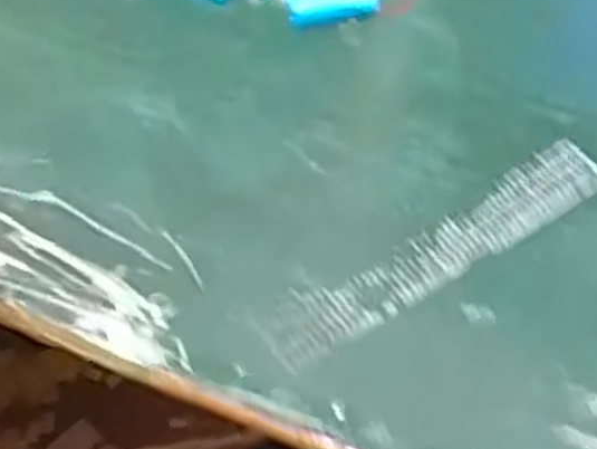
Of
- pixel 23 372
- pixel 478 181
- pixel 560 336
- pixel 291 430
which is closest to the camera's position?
pixel 291 430

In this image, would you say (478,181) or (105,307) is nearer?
(105,307)

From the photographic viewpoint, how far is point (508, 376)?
1.285ft

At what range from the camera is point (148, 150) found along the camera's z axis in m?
0.472

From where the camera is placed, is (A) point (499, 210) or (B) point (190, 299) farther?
(A) point (499, 210)

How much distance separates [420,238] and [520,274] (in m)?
0.051

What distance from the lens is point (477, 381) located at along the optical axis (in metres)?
0.388

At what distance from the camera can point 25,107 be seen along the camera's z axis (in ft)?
1.514

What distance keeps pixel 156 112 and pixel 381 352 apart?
186mm

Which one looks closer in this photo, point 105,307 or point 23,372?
point 105,307

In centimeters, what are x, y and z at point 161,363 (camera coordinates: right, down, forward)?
(-6.0, 6.1, 38.5)

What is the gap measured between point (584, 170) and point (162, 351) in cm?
24.0

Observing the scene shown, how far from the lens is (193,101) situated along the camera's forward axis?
486mm

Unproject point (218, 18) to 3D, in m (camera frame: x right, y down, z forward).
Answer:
(-0.046, -0.119, 0.513)

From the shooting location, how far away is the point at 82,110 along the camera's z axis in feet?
1.542

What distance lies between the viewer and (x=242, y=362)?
1.276ft

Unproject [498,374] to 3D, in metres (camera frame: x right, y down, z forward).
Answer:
(0.088, 0.066, 0.392)

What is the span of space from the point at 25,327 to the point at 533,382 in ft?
0.750

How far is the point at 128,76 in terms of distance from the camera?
48.5cm

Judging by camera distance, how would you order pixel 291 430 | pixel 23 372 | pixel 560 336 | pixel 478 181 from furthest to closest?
pixel 23 372 > pixel 478 181 > pixel 560 336 > pixel 291 430

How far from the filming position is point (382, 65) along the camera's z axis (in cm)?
50.5

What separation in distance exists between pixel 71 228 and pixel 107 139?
0.071 meters
